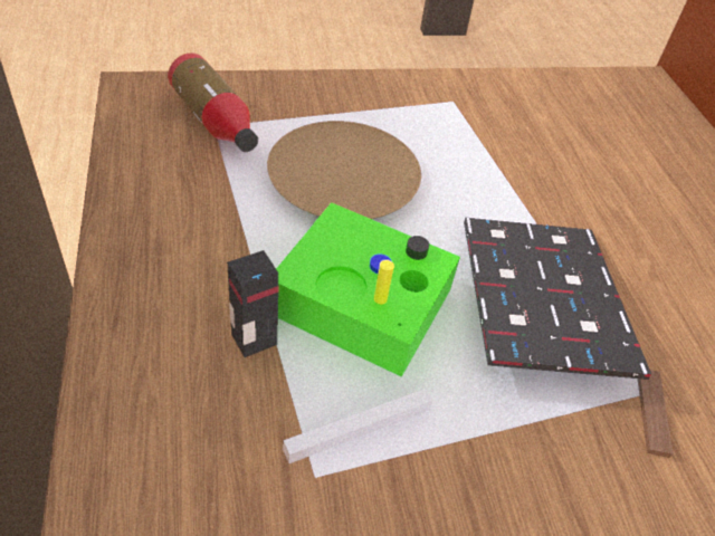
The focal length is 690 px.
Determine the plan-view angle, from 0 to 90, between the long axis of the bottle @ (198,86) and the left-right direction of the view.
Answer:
approximately 56°
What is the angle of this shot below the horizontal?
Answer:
approximately 47°
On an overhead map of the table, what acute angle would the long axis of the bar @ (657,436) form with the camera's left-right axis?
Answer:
approximately 80°
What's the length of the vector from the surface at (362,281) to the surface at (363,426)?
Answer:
approximately 16 cm
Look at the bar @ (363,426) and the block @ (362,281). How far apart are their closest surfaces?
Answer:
approximately 3 cm
